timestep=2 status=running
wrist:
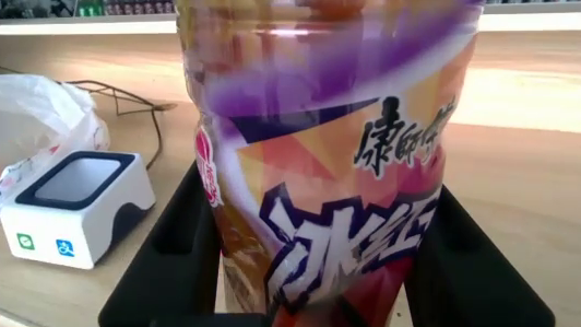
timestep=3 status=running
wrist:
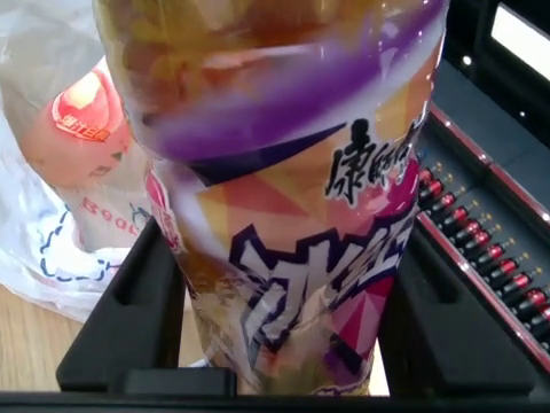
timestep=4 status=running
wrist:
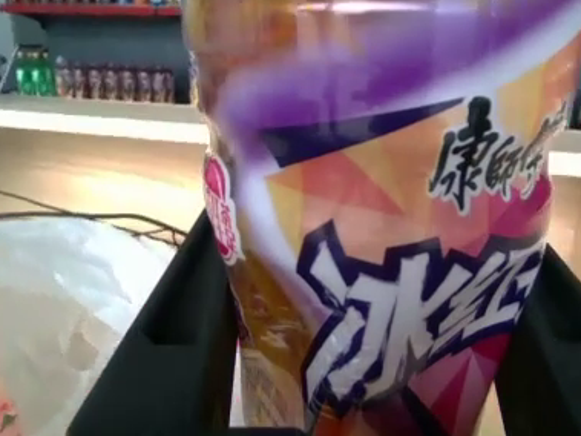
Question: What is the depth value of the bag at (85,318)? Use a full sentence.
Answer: The distance between the camera and the bag at (85,318) comes out to 39.6 cm.

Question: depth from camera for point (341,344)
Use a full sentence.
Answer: In this image, the depth of point (341,344) is roughly 7.7 cm.

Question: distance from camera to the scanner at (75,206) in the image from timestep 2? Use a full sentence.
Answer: The scene depth at the scanner at (75,206) in the image from timestep 2 is 31.5 cm.

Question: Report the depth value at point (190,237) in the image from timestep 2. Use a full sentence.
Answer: Relative to the camera, point (190,237) in the image from timestep 2 sits at a depth of 8.6 cm.

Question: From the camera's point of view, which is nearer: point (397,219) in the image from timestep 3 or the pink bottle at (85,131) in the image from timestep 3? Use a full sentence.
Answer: Weighing point (397,219) in the image from timestep 3 against the pink bottle at (85,131) in the image from timestep 3 for camera distance, the nearer is point (397,219) in the image from timestep 3.

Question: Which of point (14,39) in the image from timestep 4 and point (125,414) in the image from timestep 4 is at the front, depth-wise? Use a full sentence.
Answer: Of point (14,39) in the image from timestep 4 and point (125,414) in the image from timestep 4, the lower depth value goes to point (125,414) in the image from timestep 4.

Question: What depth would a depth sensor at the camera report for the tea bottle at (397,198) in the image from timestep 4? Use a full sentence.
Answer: The tea bottle at (397,198) in the image from timestep 4 is at a depth of 6.6 cm.

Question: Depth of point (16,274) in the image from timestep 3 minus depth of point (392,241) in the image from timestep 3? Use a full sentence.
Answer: The distance from the camera to point (16,274) in the image from timestep 3 minus the distance to point (392,241) in the image from timestep 3 comes out to 8.8 cm.

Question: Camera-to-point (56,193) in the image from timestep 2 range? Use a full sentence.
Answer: The image puts point (56,193) in the image from timestep 2 at a depth of 33.7 cm.

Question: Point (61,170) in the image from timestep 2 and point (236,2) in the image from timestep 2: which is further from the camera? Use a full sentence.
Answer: Out of point (61,170) in the image from timestep 2 and point (236,2) in the image from timestep 2, the one further from the camera is point (61,170) in the image from timestep 2.

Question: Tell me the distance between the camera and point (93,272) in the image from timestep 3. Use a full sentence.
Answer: Measured from the camera, point (93,272) in the image from timestep 3 is 18.9 cm away.

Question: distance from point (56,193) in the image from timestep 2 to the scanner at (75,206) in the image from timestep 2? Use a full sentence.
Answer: distance from point (56,193) in the image from timestep 2 to the scanner at (75,206) in the image from timestep 2 is roughly 4.2 cm

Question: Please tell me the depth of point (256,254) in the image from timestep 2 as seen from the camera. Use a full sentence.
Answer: Point (256,254) in the image from timestep 2 appears at a camera distance of 8.3 cm.

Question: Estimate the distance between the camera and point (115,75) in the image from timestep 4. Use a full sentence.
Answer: Seen from the camera, point (115,75) in the image from timestep 4 lies at a depth of 217.1 cm.

